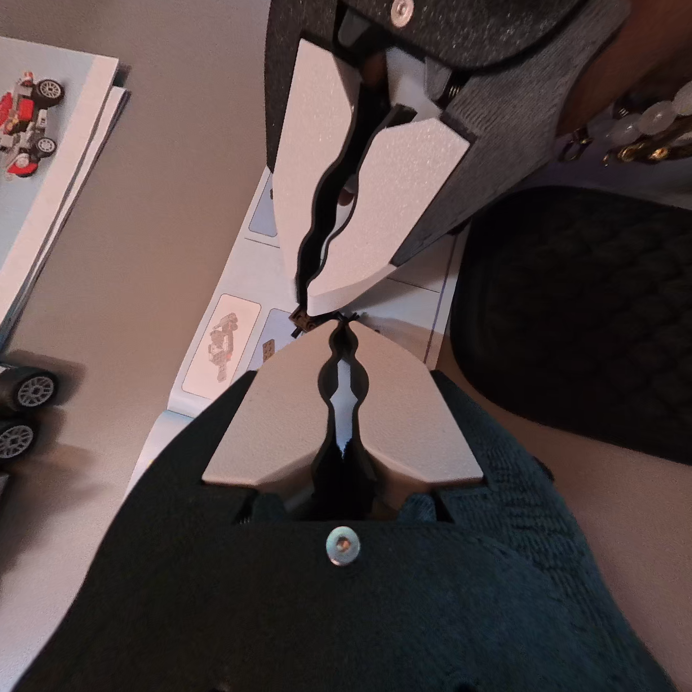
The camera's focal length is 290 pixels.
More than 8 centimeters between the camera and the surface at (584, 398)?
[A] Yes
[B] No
A
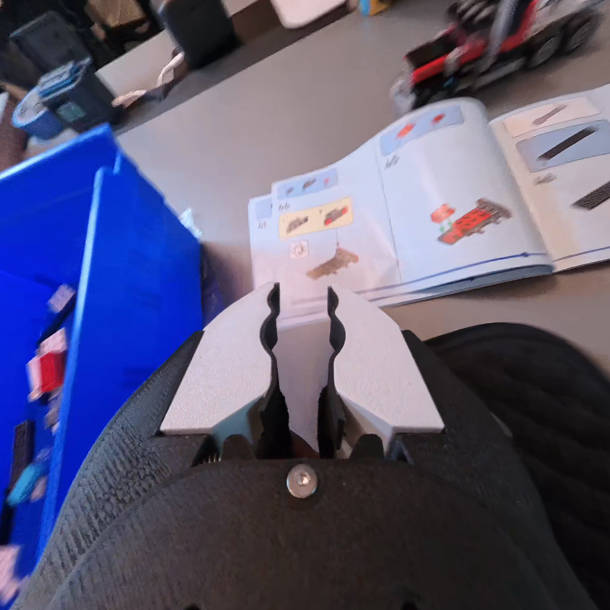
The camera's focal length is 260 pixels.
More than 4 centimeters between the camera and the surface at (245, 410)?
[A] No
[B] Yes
B
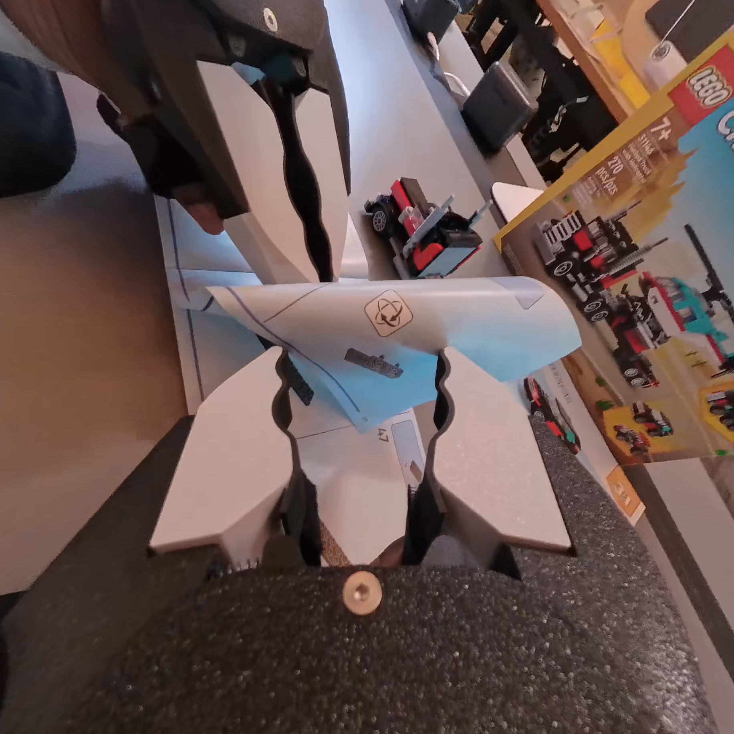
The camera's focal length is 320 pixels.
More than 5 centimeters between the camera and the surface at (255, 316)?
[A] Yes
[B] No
A
